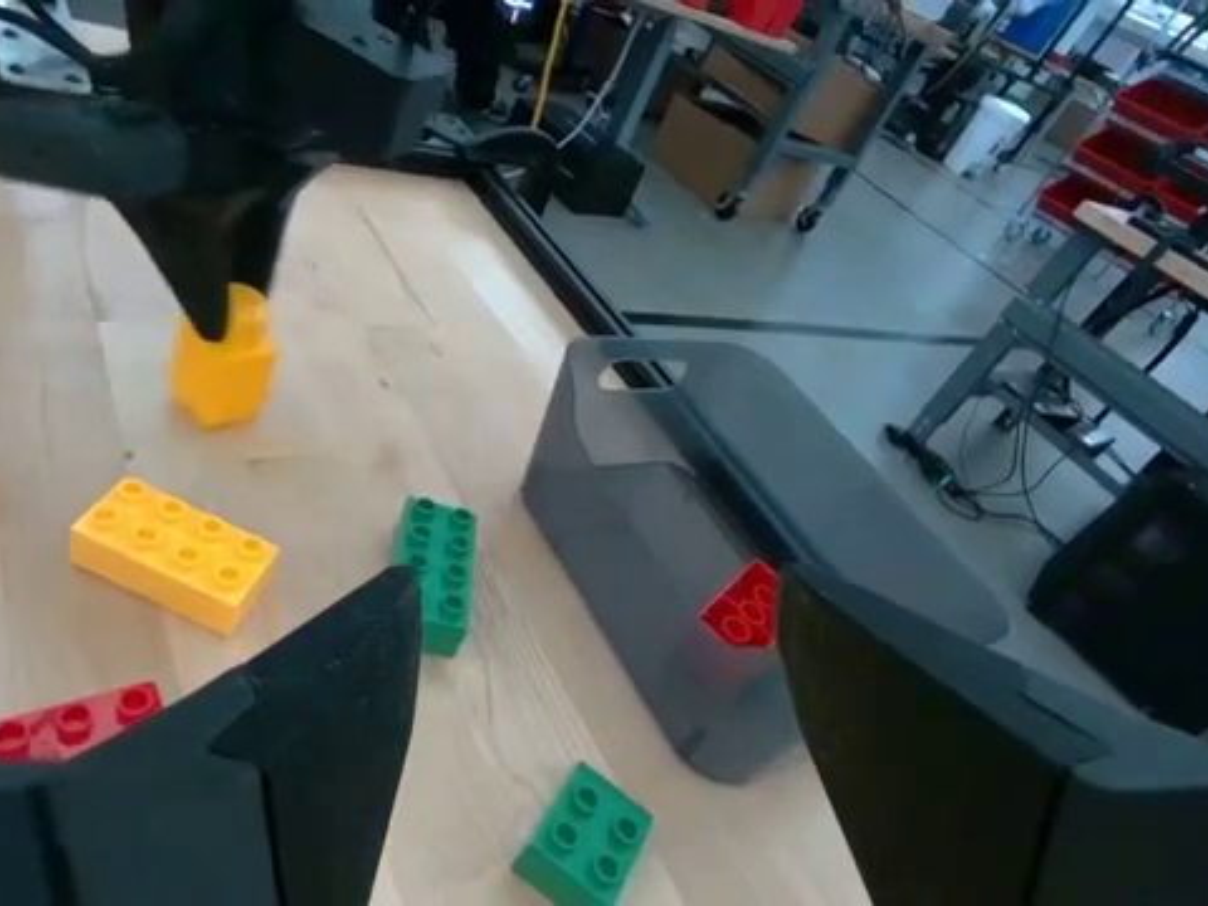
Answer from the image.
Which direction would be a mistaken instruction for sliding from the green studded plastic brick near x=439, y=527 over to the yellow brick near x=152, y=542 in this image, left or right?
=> right
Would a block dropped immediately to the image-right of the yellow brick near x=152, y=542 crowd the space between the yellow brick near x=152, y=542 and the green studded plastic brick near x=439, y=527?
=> yes
